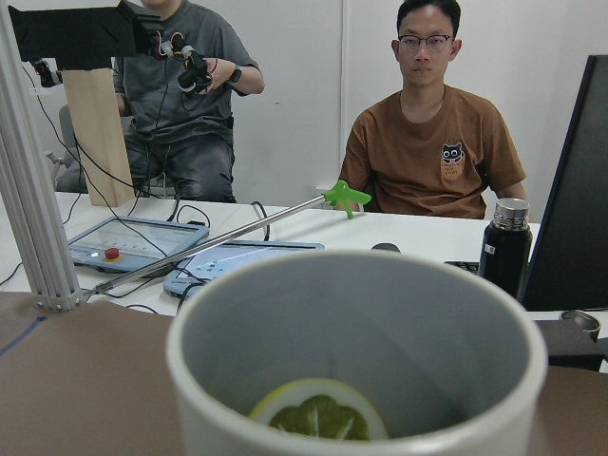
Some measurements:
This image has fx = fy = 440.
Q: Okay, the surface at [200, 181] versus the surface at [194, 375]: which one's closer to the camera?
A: The surface at [194, 375].
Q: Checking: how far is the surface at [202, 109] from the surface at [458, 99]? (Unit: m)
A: 0.90 metres.
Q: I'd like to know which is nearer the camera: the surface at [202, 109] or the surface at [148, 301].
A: The surface at [148, 301].
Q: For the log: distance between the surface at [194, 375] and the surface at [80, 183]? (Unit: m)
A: 1.52 metres.
